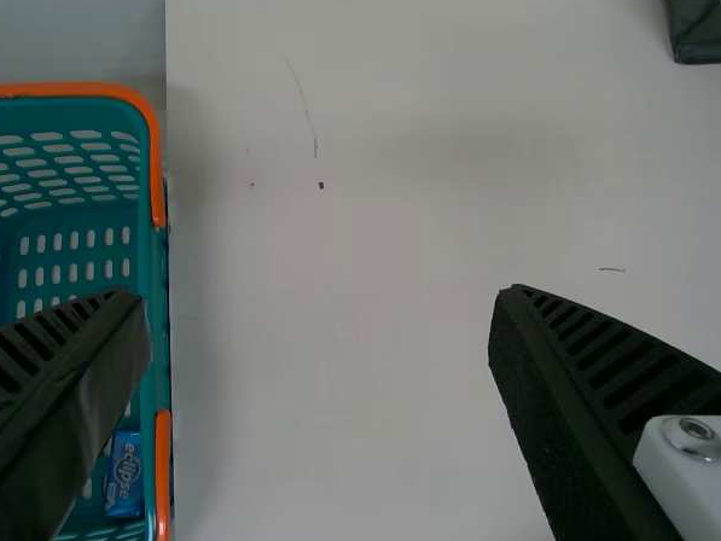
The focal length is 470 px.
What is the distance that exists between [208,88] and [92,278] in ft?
0.819

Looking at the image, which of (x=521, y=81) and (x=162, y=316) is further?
(x=521, y=81)

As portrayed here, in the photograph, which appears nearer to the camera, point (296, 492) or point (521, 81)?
point (296, 492)

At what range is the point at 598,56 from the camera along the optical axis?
44.9cm

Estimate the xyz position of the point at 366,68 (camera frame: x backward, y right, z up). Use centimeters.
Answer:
(-43.0, 0.5, 18.7)

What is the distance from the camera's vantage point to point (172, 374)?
35.6 centimetres

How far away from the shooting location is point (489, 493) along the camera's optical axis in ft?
1.154

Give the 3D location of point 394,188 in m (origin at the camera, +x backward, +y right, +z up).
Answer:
(-0.403, 0.029, 0.070)

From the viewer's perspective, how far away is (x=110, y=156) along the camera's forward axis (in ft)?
1.411

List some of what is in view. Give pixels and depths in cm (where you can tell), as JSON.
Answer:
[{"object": "blue packet", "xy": [124, 476], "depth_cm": 44.3}, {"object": "basket", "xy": [153, 338]}]

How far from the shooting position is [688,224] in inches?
16.29

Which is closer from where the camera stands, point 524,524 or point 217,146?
point 524,524

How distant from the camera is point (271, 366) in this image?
0.362 m

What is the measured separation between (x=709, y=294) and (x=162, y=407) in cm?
43.9

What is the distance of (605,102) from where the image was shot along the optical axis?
437 mm

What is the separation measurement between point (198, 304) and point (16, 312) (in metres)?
0.268

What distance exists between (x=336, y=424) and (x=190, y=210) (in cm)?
20.9

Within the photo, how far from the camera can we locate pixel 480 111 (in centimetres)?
42.6
